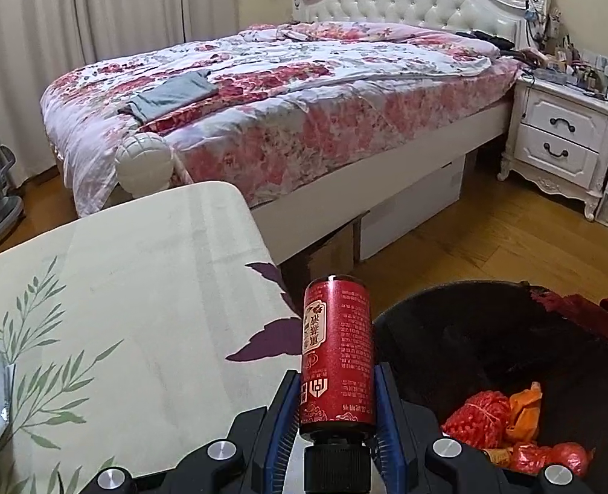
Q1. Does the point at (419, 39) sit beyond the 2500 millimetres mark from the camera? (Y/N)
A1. N.

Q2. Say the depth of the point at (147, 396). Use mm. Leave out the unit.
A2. 170

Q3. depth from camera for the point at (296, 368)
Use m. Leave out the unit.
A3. 0.184

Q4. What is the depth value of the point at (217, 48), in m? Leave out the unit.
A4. 1.892

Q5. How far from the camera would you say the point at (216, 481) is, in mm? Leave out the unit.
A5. 63

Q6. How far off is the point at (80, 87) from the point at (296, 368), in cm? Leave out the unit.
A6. 175.3

